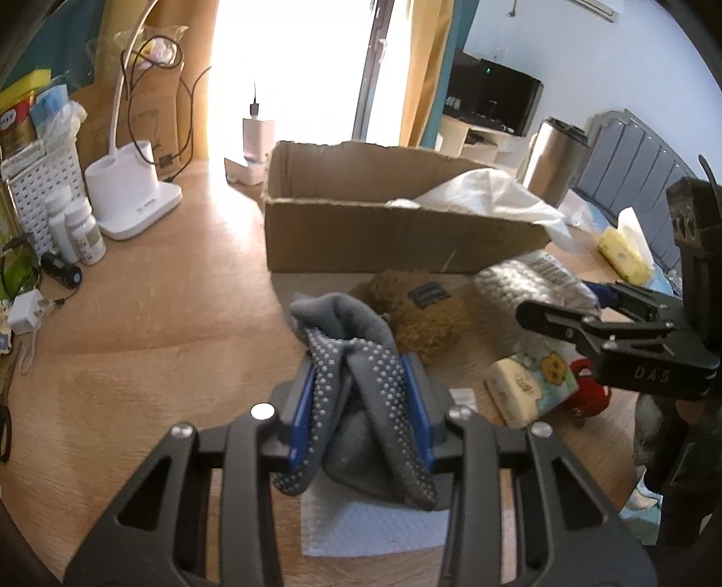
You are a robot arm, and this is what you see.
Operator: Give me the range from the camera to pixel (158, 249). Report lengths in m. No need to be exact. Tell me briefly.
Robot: The distance from the camera to pixel (158, 249) is 0.20 meters.
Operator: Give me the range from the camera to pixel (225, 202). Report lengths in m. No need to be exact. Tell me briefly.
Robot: The distance from the camera to pixel (225, 202) is 0.27 meters.
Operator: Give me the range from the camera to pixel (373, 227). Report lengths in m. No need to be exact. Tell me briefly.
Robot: The distance from the camera to pixel (373, 227) is 0.18 meters.
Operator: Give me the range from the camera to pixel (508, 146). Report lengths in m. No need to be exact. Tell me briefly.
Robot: The distance from the camera to pixel (508, 146) is 1.43 meters.
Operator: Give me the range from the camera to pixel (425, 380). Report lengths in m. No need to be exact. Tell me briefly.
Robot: The distance from the camera to pixel (425, 380) is 0.09 meters.
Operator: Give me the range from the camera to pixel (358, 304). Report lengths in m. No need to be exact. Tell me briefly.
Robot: The distance from the camera to pixel (358, 304) is 0.12 meters.
